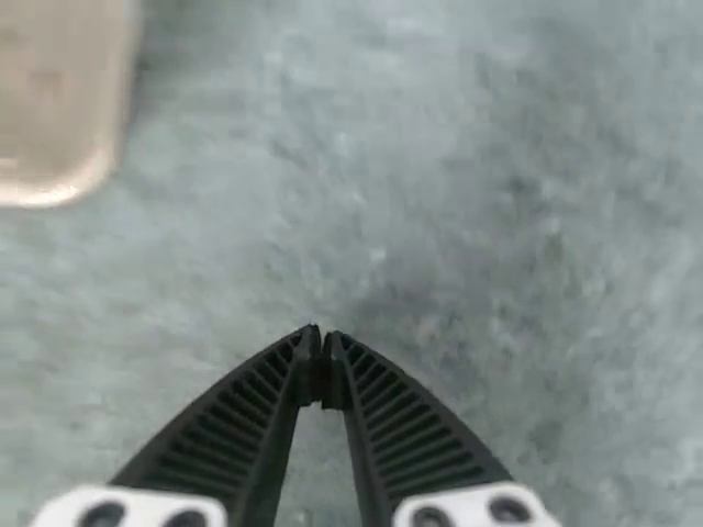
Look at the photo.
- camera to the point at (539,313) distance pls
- Approx. 14.8 cm.
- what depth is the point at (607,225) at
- Approx. 15.2 cm.
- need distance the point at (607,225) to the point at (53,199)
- Approx. 16.4 cm.
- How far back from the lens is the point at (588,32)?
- Approx. 16.0 cm.
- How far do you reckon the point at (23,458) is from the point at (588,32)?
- Approx. 21.0 cm.
